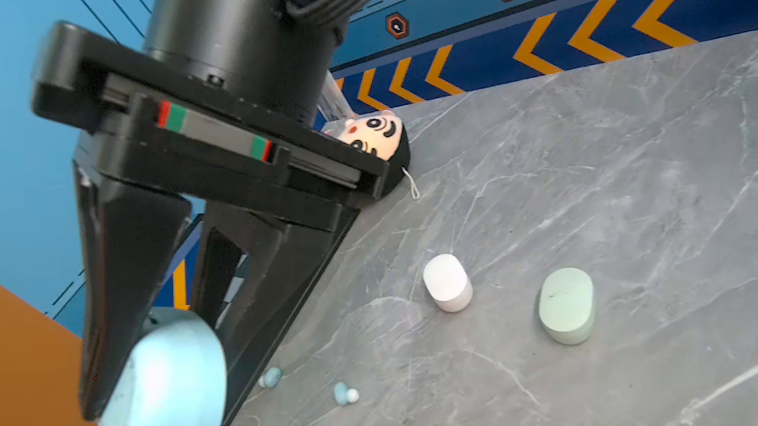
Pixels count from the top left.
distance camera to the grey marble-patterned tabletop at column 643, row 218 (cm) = 41
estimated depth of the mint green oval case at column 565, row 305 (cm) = 36
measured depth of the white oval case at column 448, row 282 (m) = 0.44
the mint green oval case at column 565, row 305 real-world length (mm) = 61
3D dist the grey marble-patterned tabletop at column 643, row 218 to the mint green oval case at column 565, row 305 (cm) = 12
